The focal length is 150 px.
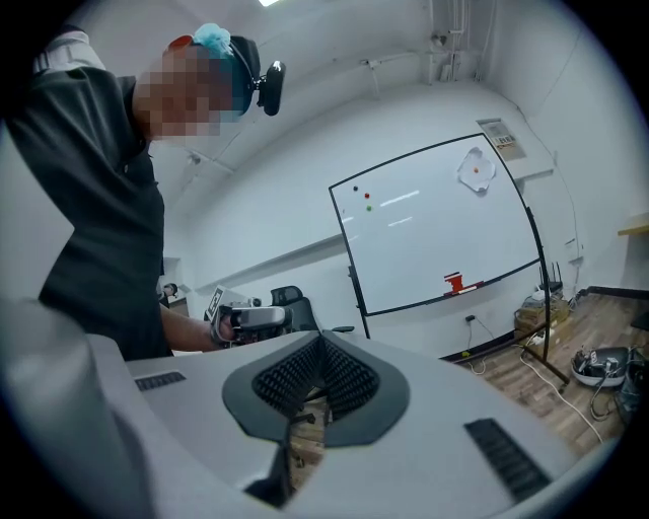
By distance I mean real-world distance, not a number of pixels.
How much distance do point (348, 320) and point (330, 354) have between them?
1422 mm

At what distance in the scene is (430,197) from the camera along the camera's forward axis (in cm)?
74.7

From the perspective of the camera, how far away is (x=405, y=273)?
2.654 ft

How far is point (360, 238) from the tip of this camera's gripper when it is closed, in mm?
865

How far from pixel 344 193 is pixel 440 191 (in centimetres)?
59.6

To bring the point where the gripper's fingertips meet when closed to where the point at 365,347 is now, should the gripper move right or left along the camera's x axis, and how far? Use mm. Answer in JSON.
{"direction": "right", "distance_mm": 31}

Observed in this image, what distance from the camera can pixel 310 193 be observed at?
4.927 feet

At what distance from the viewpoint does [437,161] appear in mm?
716

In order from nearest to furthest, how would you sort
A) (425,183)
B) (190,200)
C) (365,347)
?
(365,347)
(425,183)
(190,200)

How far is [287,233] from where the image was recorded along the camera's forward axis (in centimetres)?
157.8

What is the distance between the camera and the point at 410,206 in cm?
79.8

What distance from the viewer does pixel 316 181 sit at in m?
1.483

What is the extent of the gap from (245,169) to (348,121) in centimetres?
152.5

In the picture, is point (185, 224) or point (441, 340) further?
point (185, 224)

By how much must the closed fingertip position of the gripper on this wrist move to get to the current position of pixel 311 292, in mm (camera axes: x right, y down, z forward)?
(-125, 286, 1432)

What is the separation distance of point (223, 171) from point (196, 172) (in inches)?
16.48

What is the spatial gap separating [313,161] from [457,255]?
1.582 metres

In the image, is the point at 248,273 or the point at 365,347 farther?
the point at 248,273

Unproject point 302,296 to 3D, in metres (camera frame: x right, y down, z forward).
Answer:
(-0.226, 0.383, 1.536)

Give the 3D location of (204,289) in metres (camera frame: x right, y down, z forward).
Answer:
(-2.041, 0.512, 2.184)

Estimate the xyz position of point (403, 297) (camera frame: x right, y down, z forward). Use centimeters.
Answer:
(44.8, 21.9, 80.8)

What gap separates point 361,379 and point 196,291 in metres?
3.275

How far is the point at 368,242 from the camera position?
2.955ft

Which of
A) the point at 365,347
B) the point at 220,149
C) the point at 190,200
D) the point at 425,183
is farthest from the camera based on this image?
the point at 190,200

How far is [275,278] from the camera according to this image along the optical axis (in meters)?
1.699

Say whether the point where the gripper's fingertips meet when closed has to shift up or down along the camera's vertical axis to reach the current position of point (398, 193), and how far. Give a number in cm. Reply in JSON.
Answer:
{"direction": "up", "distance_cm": 45.0}

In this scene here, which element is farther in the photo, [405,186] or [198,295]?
[198,295]
